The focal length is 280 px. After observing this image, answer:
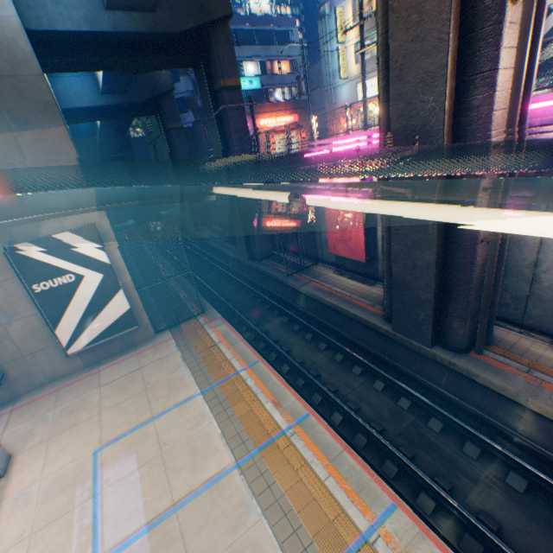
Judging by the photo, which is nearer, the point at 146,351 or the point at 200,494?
the point at 200,494

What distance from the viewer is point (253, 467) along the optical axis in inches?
270

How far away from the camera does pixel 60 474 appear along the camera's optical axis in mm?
7598

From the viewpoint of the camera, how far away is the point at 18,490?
7402 millimetres

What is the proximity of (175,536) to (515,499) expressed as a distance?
7.66 metres

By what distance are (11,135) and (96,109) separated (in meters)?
19.2

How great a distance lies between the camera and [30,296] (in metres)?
10.4

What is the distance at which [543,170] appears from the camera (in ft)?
24.5

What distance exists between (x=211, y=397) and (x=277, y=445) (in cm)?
294

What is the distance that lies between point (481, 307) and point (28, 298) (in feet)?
51.0

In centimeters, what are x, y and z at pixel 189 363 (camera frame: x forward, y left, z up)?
(1102, 346, -346)

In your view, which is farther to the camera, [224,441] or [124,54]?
[124,54]

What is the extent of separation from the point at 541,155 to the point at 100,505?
1433 cm

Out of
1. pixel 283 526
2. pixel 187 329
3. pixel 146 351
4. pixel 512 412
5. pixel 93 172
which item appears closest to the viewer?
pixel 283 526

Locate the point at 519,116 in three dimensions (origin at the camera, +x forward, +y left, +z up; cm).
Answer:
(646, -568, 374)

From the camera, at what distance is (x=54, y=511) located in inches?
266

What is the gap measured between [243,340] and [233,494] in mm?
5931

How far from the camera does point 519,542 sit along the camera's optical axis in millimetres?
5746

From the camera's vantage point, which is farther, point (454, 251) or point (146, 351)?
point (146, 351)

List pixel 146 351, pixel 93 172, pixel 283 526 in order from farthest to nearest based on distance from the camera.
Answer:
pixel 93 172, pixel 146 351, pixel 283 526

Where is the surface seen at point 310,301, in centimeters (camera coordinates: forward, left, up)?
(1492, -184, -133)

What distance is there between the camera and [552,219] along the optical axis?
1.10m

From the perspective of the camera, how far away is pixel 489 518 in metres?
6.11
